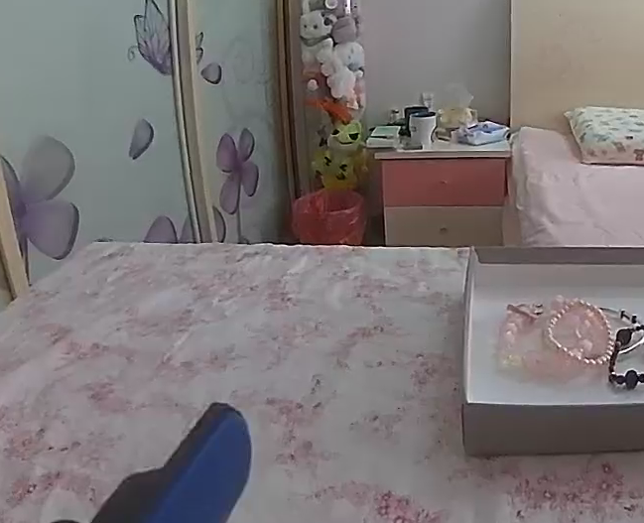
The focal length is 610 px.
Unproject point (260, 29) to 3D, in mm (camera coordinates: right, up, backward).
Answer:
(-253, 809, -2067)

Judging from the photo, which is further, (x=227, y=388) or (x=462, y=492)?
(x=227, y=388)

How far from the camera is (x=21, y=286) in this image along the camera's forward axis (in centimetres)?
95.5

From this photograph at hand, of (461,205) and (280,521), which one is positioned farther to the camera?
(461,205)

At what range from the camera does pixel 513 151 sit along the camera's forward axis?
1.976 m

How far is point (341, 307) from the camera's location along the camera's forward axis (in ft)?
1.542

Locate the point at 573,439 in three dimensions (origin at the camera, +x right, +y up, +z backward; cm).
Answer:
(12.2, -9.1, -27.9)

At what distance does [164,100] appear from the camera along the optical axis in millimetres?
1513

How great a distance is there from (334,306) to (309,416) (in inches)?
5.32

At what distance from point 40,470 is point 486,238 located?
6.253ft

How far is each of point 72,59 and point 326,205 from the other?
4.029 feet

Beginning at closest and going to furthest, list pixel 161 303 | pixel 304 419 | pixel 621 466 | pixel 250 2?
pixel 621 466 < pixel 304 419 < pixel 161 303 < pixel 250 2

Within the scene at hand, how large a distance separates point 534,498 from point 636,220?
1.249 m

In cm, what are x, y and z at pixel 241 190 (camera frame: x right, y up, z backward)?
(-27.0, 22.9, -199.3)

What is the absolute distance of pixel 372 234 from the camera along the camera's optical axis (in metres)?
2.259

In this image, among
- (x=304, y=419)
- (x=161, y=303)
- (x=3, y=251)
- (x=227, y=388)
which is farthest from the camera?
(x=3, y=251)

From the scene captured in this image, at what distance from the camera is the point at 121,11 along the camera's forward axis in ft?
4.174

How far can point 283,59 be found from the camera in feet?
7.515

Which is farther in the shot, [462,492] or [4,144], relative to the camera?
[4,144]

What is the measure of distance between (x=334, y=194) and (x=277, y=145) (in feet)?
1.044

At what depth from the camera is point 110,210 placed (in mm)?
1315

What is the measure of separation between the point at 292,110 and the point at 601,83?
121.2cm

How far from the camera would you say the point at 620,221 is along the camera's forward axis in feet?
4.333
